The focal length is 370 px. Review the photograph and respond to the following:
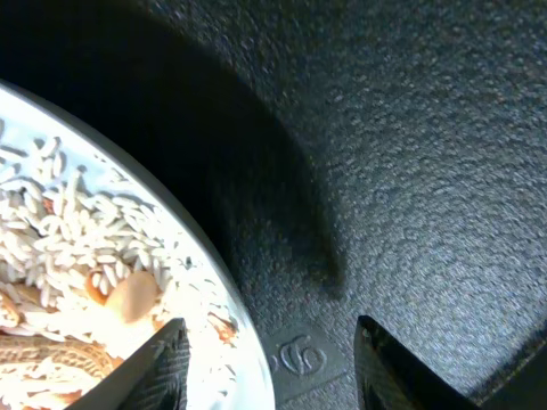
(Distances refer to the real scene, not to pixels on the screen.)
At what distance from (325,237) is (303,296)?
2.0cm

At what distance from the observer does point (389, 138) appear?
86 mm

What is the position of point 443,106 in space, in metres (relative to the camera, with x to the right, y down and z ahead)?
(0.038, -0.022, 0.082)

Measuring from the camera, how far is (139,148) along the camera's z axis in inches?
3.58

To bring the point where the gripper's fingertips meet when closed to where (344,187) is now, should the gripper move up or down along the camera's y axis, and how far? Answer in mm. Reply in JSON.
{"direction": "up", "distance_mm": 38}

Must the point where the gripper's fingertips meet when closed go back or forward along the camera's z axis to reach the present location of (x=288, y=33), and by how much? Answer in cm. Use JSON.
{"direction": "back", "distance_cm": 1.7}

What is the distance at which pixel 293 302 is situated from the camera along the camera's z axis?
0.107 meters

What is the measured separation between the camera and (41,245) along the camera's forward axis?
9.4 centimetres

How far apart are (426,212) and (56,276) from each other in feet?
0.315

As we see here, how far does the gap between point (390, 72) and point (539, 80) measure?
32 millimetres

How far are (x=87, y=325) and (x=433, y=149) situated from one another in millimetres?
99

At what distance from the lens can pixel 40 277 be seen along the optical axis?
0.312 feet

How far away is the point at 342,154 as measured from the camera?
0.088 metres

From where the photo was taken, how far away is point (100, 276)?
9.5 centimetres

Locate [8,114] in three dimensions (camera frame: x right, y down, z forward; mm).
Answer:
(-61, -21, 85)

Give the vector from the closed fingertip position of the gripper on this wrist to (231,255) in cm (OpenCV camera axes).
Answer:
(-1.1, -2.0, 0.7)

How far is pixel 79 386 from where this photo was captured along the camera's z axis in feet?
0.326

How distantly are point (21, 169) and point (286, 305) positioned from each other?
0.255ft

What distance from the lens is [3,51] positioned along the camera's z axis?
0.275 ft

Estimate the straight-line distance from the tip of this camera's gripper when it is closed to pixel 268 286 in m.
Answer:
0.015

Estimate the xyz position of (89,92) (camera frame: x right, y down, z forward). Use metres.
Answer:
(-0.043, -0.026, 0.086)

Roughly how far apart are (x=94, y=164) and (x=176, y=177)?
19 millimetres
